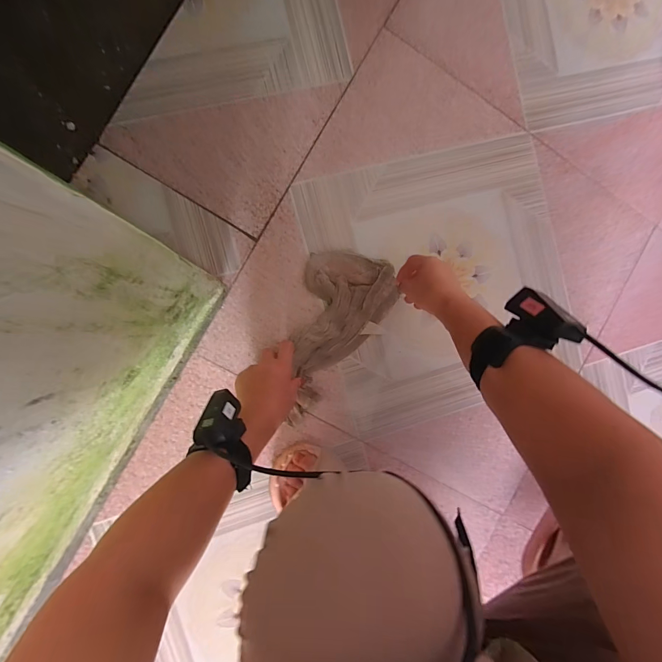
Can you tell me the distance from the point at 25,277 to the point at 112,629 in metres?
0.227

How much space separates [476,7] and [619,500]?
75.5 cm

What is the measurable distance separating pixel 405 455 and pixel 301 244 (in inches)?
15.29

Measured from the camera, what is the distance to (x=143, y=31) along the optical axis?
0.554m

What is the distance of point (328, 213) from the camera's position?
1.829 ft

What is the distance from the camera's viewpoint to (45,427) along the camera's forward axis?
241mm

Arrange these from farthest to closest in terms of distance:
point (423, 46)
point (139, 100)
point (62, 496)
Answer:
1. point (423, 46)
2. point (139, 100)
3. point (62, 496)

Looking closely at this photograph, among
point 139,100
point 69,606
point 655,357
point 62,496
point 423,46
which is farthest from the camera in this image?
point 655,357

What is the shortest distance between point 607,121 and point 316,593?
0.850 m

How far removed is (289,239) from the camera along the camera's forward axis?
0.548m

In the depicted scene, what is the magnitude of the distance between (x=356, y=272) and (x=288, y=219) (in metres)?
0.136

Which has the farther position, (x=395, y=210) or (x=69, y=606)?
(x=395, y=210)

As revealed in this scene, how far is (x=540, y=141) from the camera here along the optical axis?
0.613m

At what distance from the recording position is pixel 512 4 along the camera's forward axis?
598mm

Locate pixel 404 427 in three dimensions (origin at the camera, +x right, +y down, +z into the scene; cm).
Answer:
(12.3, 16.2, 58.4)

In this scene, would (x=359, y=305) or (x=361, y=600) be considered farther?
(x=359, y=305)

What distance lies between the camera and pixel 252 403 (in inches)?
17.30

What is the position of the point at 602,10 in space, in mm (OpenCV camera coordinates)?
(488, -575, 623)

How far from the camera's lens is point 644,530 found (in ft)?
0.603

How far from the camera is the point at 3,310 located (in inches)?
5.61

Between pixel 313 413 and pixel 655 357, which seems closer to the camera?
pixel 313 413

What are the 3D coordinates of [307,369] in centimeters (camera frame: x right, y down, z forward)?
(-3.8, 6.1, 54.8)

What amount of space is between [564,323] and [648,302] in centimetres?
53.9
